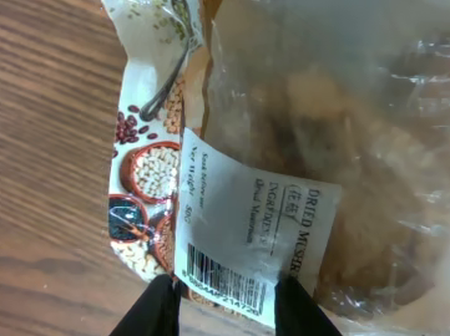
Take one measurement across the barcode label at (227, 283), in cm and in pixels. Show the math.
Real span ~ 2.0 cm
Edge pixels: (188, 262), (263, 303)
Span in the image = sqrt((263 - 188)**2 + (303 - 262)**2) = 85 px
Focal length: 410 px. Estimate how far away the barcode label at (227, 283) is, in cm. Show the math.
Depth = focal length * real span / span in the image = 410 * 2.0 / 85 = 9.6 cm
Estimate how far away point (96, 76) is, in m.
0.13
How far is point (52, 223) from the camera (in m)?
0.15
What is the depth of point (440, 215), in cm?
11.2
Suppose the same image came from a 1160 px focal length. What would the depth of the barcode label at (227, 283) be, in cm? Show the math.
Depth = focal length * real span / span in the image = 1160 * 2.0 / 85 = 27.3 cm
